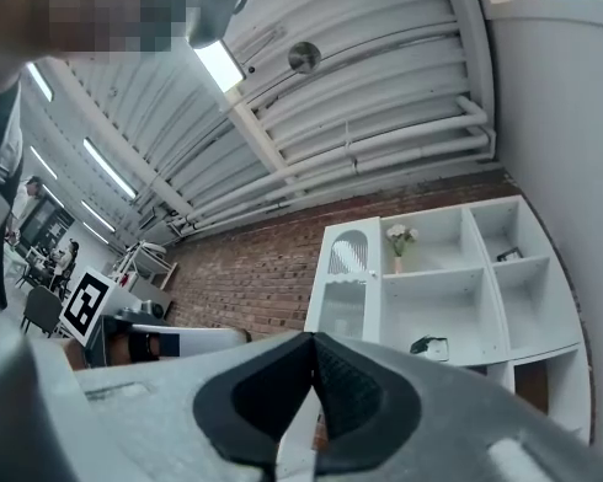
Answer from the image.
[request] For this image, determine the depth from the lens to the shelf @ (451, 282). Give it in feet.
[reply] 2.1
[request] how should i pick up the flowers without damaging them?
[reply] gently, by the vase rather than the petals
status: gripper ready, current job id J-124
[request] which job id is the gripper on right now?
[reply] the current job id is J-124.
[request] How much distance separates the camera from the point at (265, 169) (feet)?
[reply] 7.3
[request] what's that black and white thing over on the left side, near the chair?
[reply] it's a board with a square black and white marker pattern on it.
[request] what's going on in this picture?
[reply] a wide-angle view past a dark gripper shows a white shelving unit against a brick wall, with white pipes and a ribbed ceiling above and a workspace with people off to the left.
